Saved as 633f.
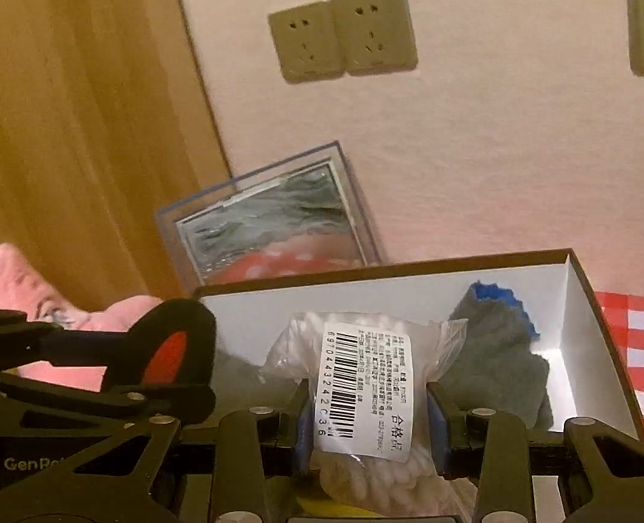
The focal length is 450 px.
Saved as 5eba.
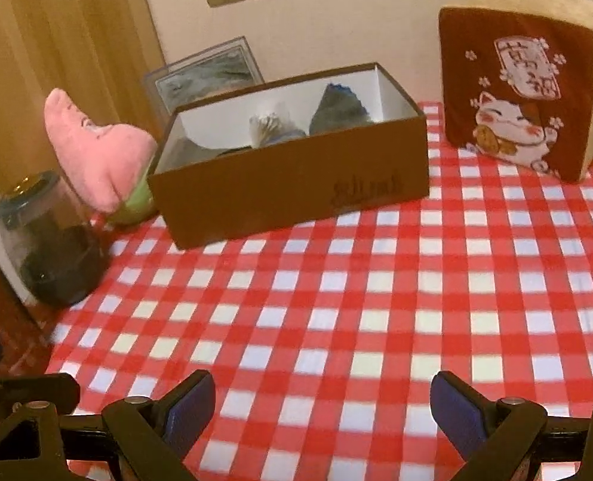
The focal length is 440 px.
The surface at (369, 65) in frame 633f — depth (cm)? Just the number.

45.3

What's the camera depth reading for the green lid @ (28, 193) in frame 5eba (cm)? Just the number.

48.0

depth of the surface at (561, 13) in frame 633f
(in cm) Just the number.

32.2

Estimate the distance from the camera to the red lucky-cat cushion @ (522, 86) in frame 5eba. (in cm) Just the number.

51.0

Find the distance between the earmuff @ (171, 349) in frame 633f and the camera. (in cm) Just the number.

22.5

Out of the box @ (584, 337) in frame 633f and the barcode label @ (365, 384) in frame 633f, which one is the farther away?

box

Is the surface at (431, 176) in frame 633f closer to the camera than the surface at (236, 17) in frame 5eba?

Yes.

